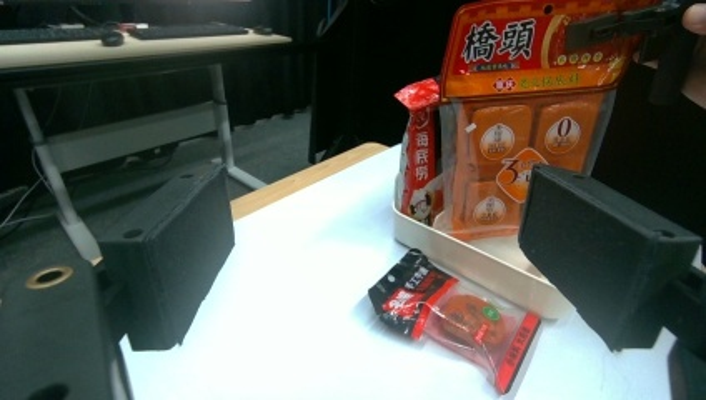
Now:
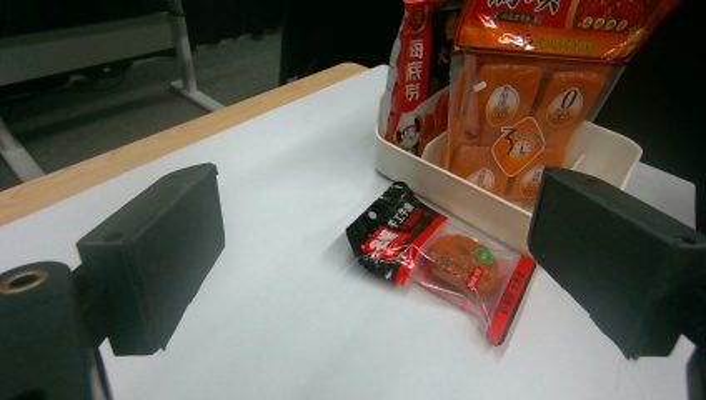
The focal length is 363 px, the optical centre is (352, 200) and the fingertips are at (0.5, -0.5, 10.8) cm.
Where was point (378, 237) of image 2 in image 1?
[396, 297]
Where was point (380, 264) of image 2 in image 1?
[398, 320]
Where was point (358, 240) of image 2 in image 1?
[379, 300]
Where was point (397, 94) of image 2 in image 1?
[408, 175]
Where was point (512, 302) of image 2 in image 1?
[517, 355]
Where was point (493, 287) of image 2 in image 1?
[500, 341]
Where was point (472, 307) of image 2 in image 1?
[480, 359]
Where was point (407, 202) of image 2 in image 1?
[422, 267]
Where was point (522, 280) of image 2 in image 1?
[527, 335]
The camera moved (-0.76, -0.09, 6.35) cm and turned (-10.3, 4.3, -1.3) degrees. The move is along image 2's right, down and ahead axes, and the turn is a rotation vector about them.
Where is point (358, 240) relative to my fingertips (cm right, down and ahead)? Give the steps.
Same point in image 1: (379, 300)
Lens distortion: small
Corrected for the turn = (379, 300) rotated by (10.3, -4.3, 1.3) degrees = (350, 232)
Parallax in x = 350 - 358 = -8 px, too small to triangulate
Depth: about 31.1 cm
Right of the camera = (x - centre x) * depth / focal length = (358 - 352) * 31.1 / 363 = 0.5 cm
Down from the camera = (y - centre y) * depth / focal length = (240 - 200) * 31.1 / 363 = 3.4 cm
Offset = (right, down, depth) - fingertips = (0.5, 3.4, 31.1) - (0.5, -0.5, 10.8) = (0.0, 3.9, 20.3) cm
Between the fingers? no
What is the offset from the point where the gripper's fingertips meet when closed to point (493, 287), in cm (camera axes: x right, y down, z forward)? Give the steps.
Same point in image 1: (500, 341)
Lens distortion: small
Corrected for the turn = (500, 341) rotated by (10.3, -4.3, 1.3) degrees = (460, 270)
Parallax in x = 460 - 493 = -33 px
Pixels from centre = 460 - 352 = 108 px
Depth = (focal length * move right - pixels from centre * move ahead) / parallax = (363 * (-0.76) - 108 * 6.35) / (-33) = (-275.88 - 685.8) / (-33) = -961.68 / (-33) = 29.1 cm
Right of the camera = (x - centre x) * depth / focal length = (493 - 352) * 29.1 / 363 = 11.3 cm
Down from the camera = (y - centre y) * depth / focal length = (287 - 200) * 29.1 / 363 = 7.0 cm
Offset = (right, down, depth) - fingertips = (11.3, 7.0, 29.1) - (0.5, -0.5, 10.8) = (10.8, 7.5, 18.3) cm
Between the fingers? no
